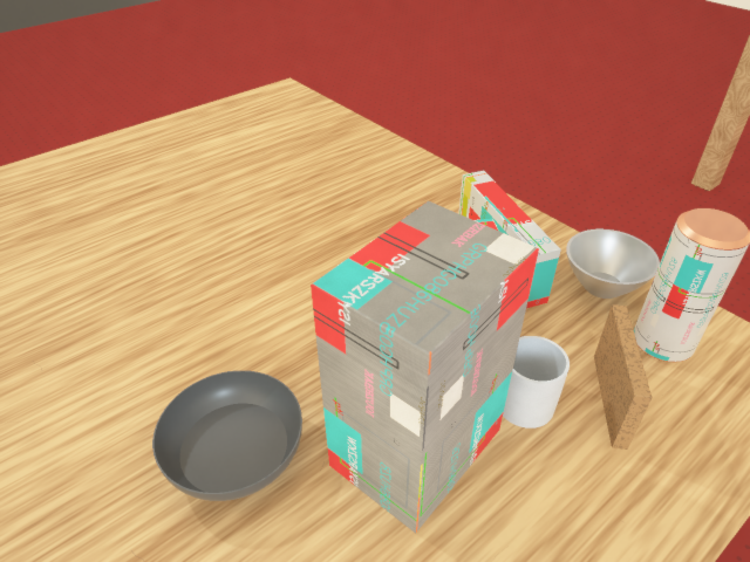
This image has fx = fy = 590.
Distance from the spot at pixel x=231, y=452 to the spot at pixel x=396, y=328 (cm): 22cm
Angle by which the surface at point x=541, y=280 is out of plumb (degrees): 0°
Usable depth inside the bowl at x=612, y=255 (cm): 4cm
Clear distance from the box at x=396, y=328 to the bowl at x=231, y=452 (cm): 2cm
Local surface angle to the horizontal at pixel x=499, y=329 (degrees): 90°
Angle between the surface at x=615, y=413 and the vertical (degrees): 0°
